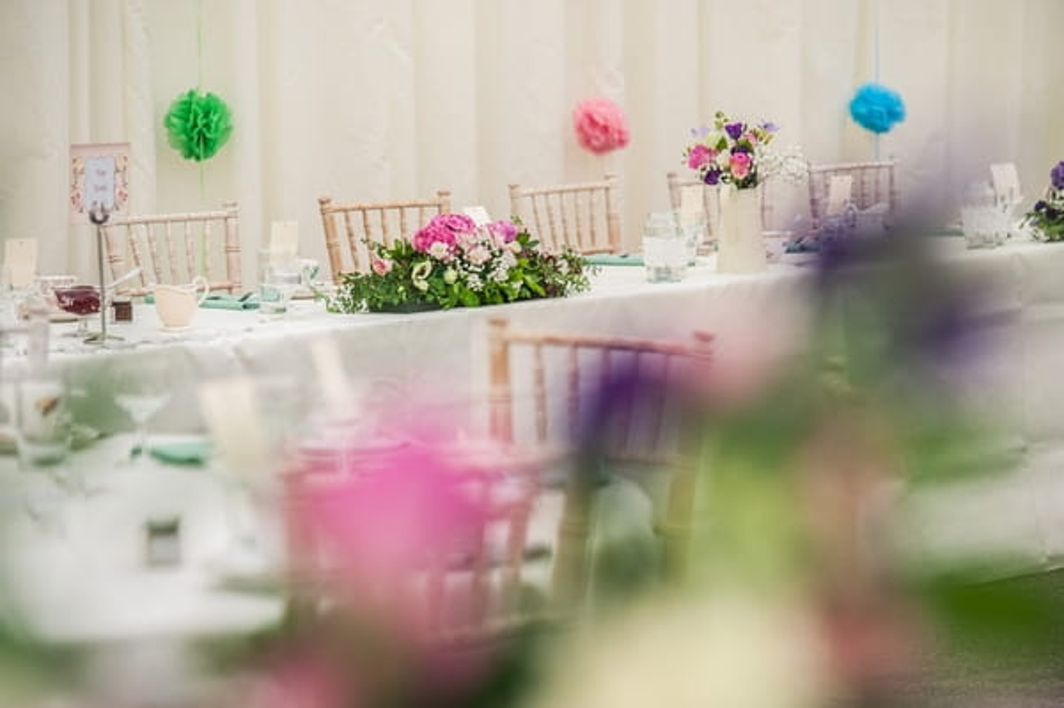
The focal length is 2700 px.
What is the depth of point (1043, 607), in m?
4.000
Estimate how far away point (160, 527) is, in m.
4.066
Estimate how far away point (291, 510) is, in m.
4.023
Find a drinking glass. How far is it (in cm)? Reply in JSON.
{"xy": [41, 423], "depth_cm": 473.0}
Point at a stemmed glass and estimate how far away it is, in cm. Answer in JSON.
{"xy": [142, 394], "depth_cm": 439.6}
